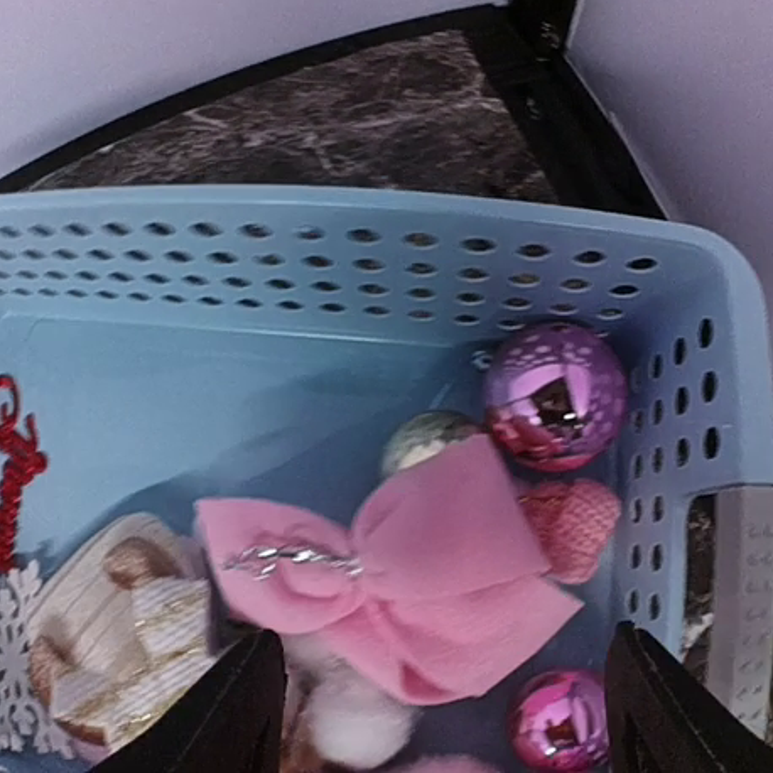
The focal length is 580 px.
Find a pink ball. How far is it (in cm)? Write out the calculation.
Position in the image: (554, 383)
Edges: (556, 323), (556, 471)
Size in the image = 471 - 323 = 148 px
Actual size ≈ 4.8 cm
Depth = focal length * actual size / size in the image = 580 * 4.8 / 148 = 18.8 cm
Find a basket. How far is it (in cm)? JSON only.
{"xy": [198, 341], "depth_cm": 21.1}
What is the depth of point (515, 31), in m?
0.296
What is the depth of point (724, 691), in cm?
11.5
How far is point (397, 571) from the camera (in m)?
0.150
